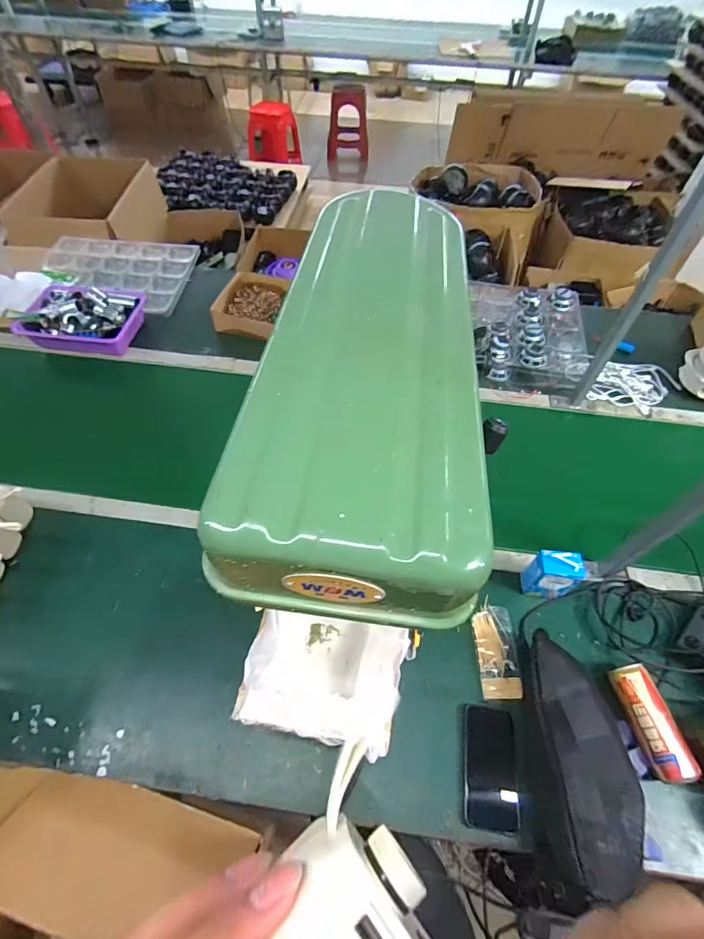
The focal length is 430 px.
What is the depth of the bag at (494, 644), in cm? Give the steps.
Edge pixels: (487, 599), (504, 701)
Actual span across the view ≈ 17.1 cm
Span in pixels = √((504 − 487)² + (701 − 599)²) = 103 px
Depth = focal length × actual span ÷ span in pixels = 430 × 17.1 ÷ 103 = 71.4 cm
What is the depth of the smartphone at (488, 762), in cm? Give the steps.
Edge pixels: (491, 707), (491, 833)
Actual span across the view ≈ 17.9 cm
Span in pixels = 833 − 707 = 126 px
Depth = focal length × actual span ÷ span in pixels = 430 × 17.9 ÷ 126 = 61.1 cm
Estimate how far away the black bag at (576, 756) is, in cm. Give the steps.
Edge pixels: (546, 633), (574, 915)
Actual span across the view ≈ 39.5 cm
Span in pixels = √((574 − 546)² + (915 − 633)²) = 283 px
Depth = focal length × actual span ÷ span in pixels = 430 × 39.5 ÷ 283 = 60.0 cm
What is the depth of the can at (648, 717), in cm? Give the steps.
Edge pixels: (622, 667), (684, 784)
Actual span across the view ≈ 19.6 cm
Span in pixels = √((684 − 622)² + (784 − 667)²) = 132 px
Depth = focal length × actual span ÷ span in pixels = 430 × 19.6 ÷ 132 = 63.8 cm
